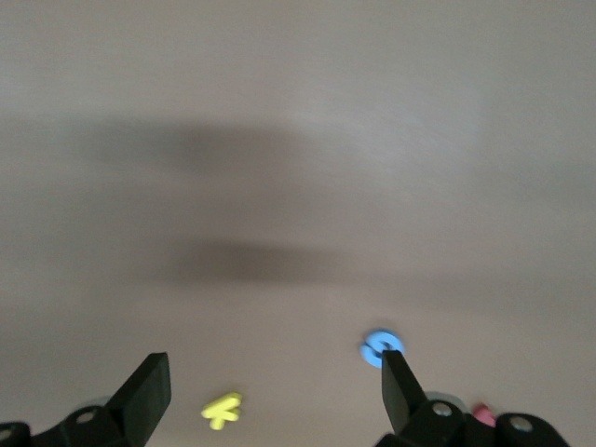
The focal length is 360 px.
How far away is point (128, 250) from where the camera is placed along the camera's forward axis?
28.5cm

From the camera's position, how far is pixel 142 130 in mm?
263

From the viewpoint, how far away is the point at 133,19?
24.5cm

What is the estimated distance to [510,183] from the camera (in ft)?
0.875

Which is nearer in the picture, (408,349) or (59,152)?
(59,152)

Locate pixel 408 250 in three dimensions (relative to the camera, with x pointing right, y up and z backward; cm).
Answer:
(8.4, -2.0, -28.1)

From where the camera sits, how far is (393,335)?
0.974 ft

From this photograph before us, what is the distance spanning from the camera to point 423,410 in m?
0.105

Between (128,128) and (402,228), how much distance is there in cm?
21.7

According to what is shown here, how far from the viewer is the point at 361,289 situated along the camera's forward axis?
0.948 ft

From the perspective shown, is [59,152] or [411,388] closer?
[411,388]

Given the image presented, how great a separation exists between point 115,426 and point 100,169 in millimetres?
220

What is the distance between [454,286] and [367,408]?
13.3 centimetres

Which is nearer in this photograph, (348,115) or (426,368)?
(348,115)

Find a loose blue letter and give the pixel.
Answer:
(380,346)

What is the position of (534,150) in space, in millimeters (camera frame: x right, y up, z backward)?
(171, 54, -261)

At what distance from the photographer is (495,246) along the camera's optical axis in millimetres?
278
